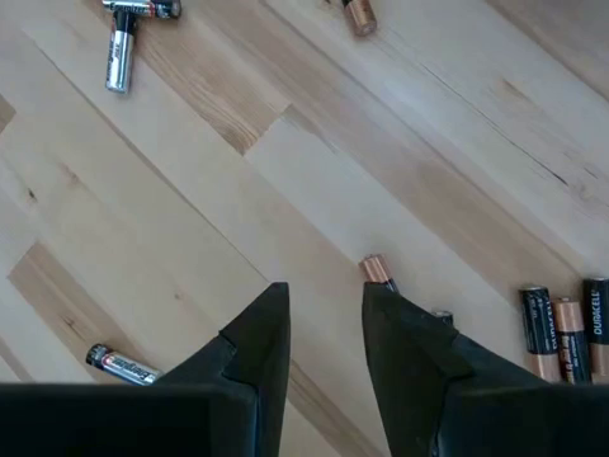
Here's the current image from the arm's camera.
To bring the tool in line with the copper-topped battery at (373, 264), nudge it right.
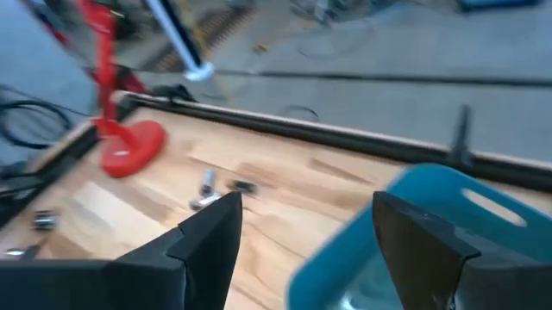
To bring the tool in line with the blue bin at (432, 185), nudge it right.
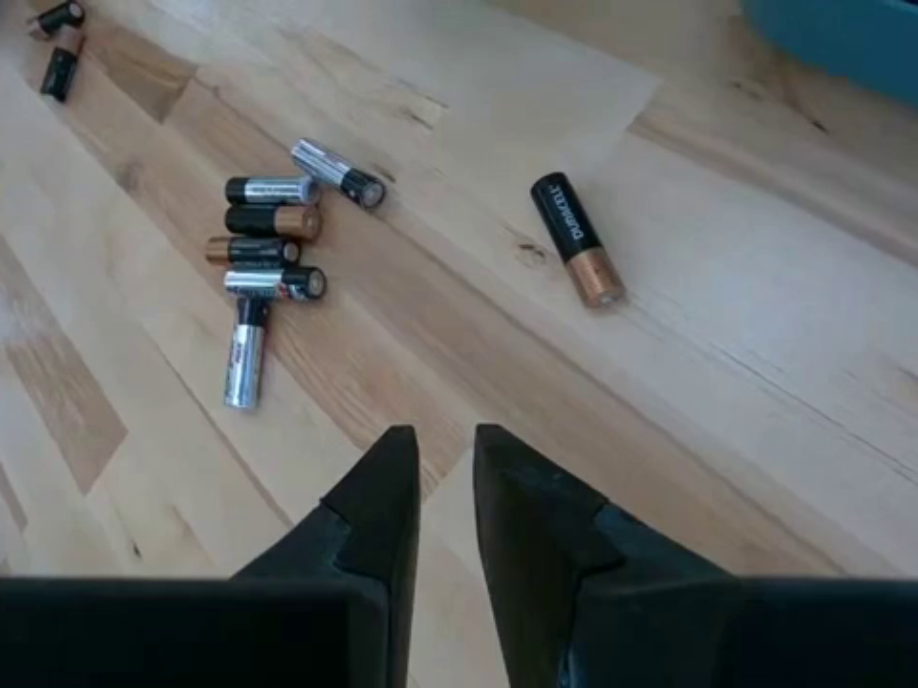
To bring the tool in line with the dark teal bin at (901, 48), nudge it right.
